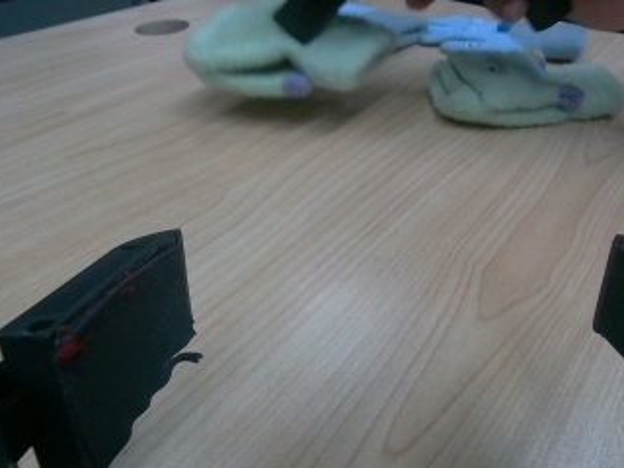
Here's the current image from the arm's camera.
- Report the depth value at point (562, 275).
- 15.8 cm from the camera.
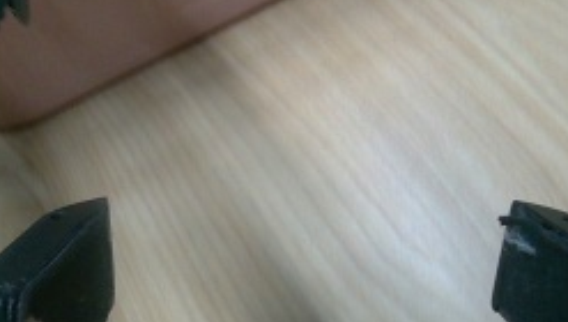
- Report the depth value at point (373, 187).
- 19.1 cm from the camera.
